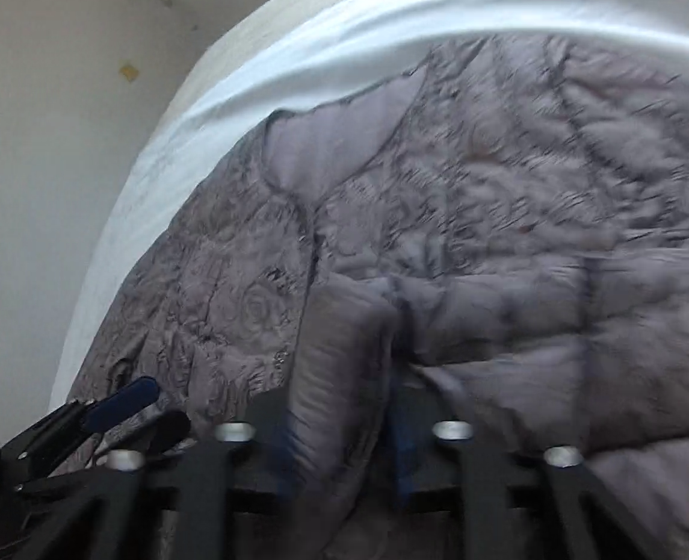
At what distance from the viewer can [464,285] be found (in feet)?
0.49

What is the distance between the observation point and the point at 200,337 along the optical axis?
0.25m

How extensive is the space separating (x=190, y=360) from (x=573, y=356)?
0.24 m

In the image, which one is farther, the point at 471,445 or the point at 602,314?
the point at 602,314

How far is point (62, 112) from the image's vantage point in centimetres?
106.1

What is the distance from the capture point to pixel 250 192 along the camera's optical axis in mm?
295

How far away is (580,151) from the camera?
0.461 ft

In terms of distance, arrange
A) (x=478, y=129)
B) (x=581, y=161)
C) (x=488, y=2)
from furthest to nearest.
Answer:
(x=488, y=2)
(x=478, y=129)
(x=581, y=161)

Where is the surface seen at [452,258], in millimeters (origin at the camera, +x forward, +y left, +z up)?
(163, -49, 9)

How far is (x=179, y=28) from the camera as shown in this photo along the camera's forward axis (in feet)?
4.67

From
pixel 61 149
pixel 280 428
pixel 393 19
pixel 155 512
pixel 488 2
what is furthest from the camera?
pixel 61 149

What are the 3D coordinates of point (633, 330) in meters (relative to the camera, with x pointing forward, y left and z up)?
(0.101, -0.103, -0.019)

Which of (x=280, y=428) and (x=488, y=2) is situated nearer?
(x=280, y=428)

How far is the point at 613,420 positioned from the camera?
0.09 meters

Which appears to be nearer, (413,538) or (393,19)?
(413,538)

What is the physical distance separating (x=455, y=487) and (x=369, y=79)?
30.3 cm

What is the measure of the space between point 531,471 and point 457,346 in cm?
7.8

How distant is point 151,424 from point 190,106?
2.422 ft

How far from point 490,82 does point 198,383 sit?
0.27 metres

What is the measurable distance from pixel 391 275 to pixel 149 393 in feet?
0.54

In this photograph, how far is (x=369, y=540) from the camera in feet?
0.38

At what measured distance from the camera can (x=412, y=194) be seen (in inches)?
7.61

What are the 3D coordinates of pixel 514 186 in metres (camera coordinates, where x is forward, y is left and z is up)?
(0.157, -0.080, 0.043)
